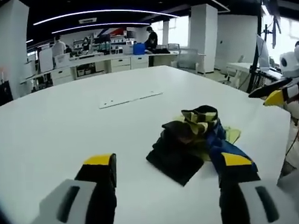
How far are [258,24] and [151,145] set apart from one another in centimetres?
108.3

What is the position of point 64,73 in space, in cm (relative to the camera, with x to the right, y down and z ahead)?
(-143.6, -58.2, 170.6)

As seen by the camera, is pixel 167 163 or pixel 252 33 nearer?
pixel 167 163

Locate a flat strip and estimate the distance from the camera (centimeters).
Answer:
(131, 99), 53.4 centimeters

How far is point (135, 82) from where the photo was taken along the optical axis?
0.75m

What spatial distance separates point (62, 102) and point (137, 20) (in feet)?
23.11

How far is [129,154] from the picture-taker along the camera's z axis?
28.1 cm

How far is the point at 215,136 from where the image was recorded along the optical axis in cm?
24.0

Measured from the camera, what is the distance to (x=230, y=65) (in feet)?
6.08

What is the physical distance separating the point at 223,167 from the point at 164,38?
687.2 cm

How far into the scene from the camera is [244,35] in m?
3.02

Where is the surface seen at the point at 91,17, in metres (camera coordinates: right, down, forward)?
(-2.756, -4.061, 4.132)

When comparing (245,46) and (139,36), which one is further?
(139,36)

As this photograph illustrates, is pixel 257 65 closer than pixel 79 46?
Yes

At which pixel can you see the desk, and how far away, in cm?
(57, 122), 38.8 cm

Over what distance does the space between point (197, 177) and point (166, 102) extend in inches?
13.47

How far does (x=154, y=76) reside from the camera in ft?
2.84

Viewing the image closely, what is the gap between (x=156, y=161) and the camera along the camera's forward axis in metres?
0.26

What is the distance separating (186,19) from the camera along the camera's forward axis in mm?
4425
